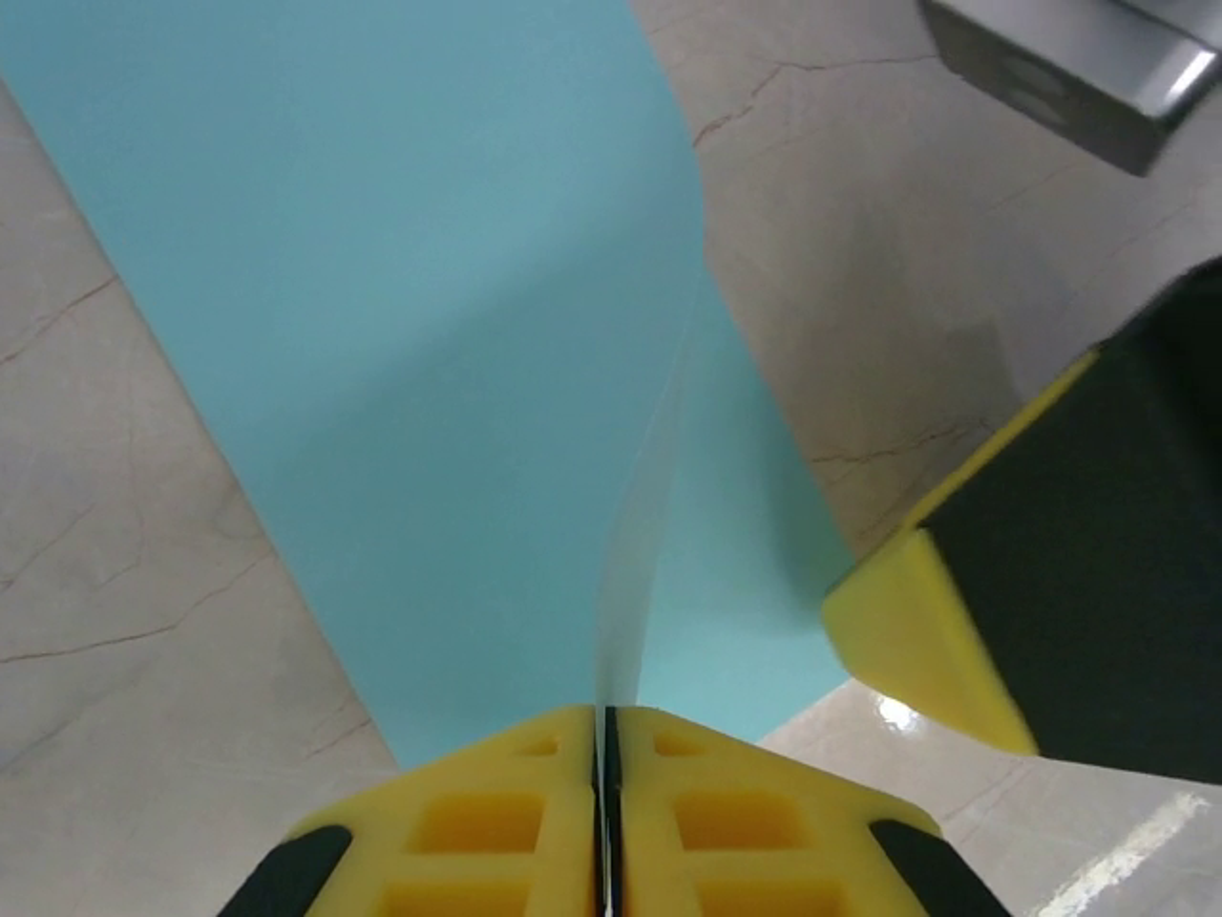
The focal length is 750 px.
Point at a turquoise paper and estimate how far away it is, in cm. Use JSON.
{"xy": [396, 228], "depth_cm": 13.5}
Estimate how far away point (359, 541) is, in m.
0.131
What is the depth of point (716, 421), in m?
0.147
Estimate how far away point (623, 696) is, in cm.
14.1
